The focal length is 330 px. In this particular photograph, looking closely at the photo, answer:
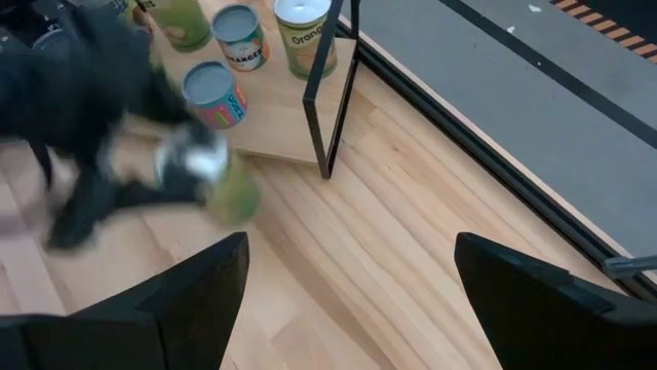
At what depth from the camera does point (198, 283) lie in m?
0.072

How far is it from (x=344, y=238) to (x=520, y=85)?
141.2 cm

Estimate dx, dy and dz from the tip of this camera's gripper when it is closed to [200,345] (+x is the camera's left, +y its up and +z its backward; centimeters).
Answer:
(3.9, -1.7, 3.5)

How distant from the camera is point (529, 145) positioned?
135.1 centimetres

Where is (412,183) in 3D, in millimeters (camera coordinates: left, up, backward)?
(-114, 5, -441)

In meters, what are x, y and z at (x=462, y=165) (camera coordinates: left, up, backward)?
(-0.182, 0.029, -0.444)

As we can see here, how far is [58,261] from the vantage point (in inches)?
17.55

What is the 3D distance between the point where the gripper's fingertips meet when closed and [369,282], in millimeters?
310

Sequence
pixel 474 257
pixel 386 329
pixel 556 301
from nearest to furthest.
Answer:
pixel 556 301 < pixel 474 257 < pixel 386 329

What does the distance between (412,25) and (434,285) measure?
5.137 ft

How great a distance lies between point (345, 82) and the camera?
45.3 cm

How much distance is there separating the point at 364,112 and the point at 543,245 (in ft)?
0.934

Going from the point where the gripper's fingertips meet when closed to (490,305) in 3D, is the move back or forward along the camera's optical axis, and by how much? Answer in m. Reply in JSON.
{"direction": "back", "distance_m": 0.019}

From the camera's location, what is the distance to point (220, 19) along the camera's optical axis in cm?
43.9

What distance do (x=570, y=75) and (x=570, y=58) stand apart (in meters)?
0.096

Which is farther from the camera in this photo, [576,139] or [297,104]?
[576,139]

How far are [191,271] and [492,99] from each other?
1.609m

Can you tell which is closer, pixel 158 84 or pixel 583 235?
pixel 158 84

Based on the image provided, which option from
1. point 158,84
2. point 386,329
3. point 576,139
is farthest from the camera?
point 576,139

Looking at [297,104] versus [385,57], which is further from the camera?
[385,57]

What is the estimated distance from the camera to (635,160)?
50.68 inches

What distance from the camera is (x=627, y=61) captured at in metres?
1.437

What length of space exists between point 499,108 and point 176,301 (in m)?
1.602

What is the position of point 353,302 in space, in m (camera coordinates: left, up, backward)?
(-0.033, -0.136, -0.395)

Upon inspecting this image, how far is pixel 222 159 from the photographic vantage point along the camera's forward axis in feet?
0.995

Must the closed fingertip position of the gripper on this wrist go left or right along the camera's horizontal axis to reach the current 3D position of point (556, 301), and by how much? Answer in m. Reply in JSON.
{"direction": "right", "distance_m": 0.036}

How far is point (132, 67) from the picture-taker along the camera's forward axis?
0.212 m
